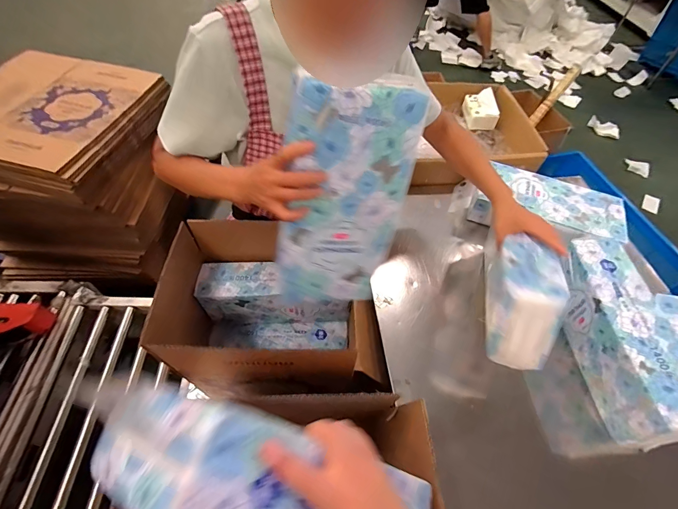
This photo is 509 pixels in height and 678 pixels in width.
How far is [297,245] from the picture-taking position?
496 millimetres

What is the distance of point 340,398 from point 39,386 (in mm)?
927

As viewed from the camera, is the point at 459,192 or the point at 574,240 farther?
the point at 459,192

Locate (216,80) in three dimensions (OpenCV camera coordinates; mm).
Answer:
(-177, -251, 486)

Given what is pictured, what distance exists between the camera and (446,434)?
60.0cm

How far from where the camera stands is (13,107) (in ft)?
3.910

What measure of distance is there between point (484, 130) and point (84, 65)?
5.095 ft

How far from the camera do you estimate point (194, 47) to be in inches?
18.47

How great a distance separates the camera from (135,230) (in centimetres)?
126.3

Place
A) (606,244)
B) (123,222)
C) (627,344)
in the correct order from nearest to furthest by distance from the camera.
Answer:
1. (627,344)
2. (606,244)
3. (123,222)

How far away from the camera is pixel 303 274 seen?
1.730 feet

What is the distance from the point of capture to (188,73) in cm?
48.8

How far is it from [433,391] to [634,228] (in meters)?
1.275

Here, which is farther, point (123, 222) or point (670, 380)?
point (123, 222)

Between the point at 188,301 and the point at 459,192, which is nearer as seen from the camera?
the point at 188,301

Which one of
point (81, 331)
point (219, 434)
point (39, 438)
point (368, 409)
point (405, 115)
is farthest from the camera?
point (81, 331)

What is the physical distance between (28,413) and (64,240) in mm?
661

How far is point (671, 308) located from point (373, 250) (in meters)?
0.566

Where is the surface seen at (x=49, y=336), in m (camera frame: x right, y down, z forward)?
(-0.844, 0.239, 0.983)

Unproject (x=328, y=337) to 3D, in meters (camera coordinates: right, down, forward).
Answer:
(-0.025, 0.209, 0.847)

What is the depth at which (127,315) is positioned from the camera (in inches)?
41.44

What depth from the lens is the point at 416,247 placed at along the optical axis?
0.868 metres

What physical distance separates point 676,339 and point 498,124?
2.757ft
